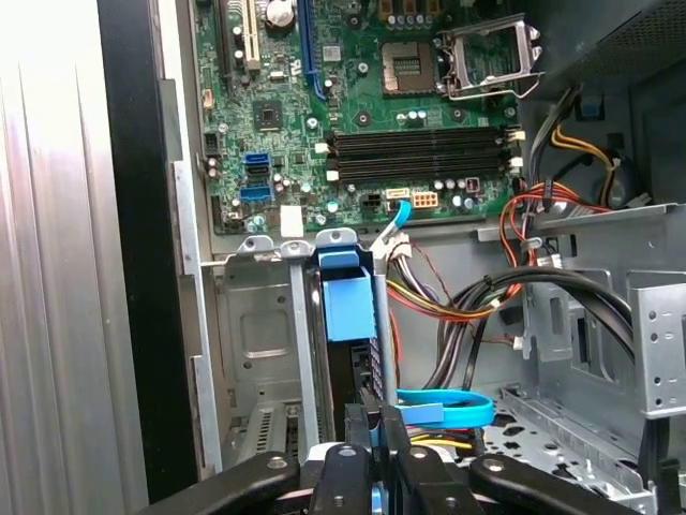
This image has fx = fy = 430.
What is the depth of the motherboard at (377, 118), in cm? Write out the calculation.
Real span ≈ 25.1 cm
Opposite edges: (202, 118), (517, 118)
Span in pixels = 517 - 202 = 315 px
Distance = focal length × real span / span in pixels = 430 × 25.1 / 315 = 34.3 cm
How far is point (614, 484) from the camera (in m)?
0.22
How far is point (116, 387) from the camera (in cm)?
33.4
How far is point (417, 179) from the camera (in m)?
0.34
